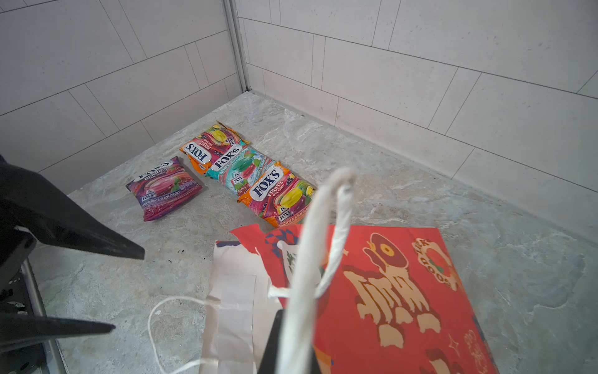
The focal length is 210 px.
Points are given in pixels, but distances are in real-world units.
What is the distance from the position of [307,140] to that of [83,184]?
0.64 m

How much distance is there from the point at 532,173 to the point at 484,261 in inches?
7.62

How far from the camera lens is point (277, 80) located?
0.70 m

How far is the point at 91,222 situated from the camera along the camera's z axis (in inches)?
5.47

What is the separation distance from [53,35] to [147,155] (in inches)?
10.63

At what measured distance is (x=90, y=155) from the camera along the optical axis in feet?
1.89

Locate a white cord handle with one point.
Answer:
[310,259]

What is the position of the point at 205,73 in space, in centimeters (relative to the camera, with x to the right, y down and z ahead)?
(-27.4, -39.4, 68.9)

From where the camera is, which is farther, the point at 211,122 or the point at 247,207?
the point at 211,122

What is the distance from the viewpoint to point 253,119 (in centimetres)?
66.4

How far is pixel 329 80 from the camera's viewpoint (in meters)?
0.58

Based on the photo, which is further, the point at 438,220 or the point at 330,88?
the point at 330,88

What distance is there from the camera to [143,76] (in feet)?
1.88

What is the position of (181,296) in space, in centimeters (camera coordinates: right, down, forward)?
(-18.3, 15.3, 36.2)

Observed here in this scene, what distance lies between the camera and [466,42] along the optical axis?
1.184 ft

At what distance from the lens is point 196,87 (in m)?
0.69

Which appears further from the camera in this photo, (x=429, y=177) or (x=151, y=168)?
(x=151, y=168)

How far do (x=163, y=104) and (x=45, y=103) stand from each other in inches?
9.70
